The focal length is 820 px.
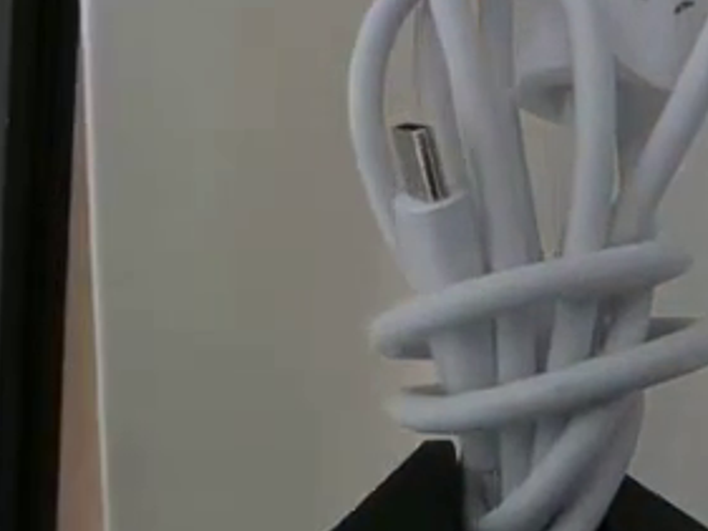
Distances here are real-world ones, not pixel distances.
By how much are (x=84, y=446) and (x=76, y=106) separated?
8.9cm

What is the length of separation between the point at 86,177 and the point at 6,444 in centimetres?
7.2

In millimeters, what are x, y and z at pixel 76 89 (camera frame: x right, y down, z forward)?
(-72, -45, 227)

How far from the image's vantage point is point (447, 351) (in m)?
0.087

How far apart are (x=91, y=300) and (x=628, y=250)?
16.7cm

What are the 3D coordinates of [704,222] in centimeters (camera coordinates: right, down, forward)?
(6.1, -0.8, 13.8)

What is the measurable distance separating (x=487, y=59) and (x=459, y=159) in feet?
0.038

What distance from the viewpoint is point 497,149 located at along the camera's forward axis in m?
0.090

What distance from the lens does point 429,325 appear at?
0.087m

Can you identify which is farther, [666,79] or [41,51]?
[41,51]

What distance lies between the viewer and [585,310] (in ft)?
0.272

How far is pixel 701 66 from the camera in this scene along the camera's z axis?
8.5 centimetres

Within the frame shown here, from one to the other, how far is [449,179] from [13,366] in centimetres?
16.3

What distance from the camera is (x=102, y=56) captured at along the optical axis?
0.215 m

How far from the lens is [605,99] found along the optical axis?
8.5 centimetres

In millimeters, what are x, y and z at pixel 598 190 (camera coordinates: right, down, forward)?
(26, -8, 84)

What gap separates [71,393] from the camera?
0.221 m

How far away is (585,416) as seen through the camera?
3.22 inches

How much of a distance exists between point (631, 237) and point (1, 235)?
17.7cm

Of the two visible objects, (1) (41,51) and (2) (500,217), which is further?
(1) (41,51)
